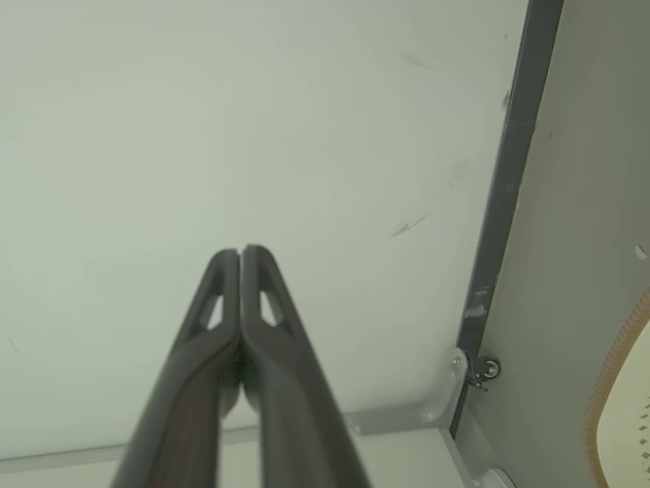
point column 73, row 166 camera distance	597 mm
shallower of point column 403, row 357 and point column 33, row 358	Point column 33, row 358
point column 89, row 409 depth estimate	851 mm
